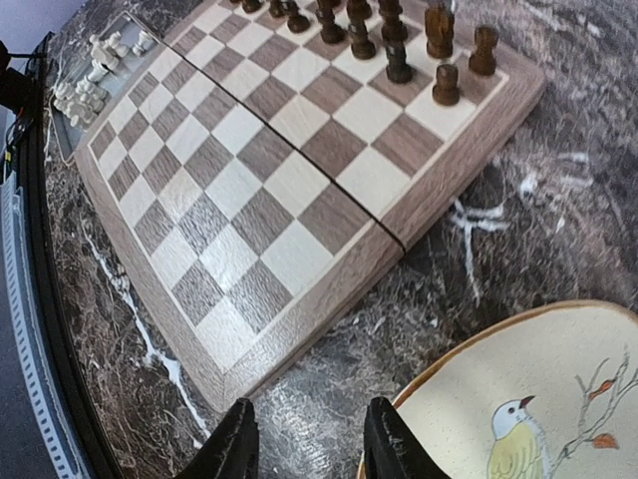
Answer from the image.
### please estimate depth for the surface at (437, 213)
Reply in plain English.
In camera coordinates, the surface at (437, 213) has a depth of 167 millimetres.

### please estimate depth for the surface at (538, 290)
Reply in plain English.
In camera coordinates, the surface at (538, 290) has a depth of 161 millimetres.

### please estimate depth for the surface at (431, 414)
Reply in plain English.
In camera coordinates, the surface at (431, 414) has a depth of 153 millimetres.

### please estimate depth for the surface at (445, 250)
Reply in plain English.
In camera coordinates, the surface at (445, 250) has a depth of 183 millimetres.

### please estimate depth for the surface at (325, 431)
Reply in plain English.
In camera coordinates, the surface at (325, 431) has a depth of 182 millimetres.

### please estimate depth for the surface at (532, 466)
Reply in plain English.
In camera coordinates, the surface at (532, 466) has a depth of 131 millimetres.

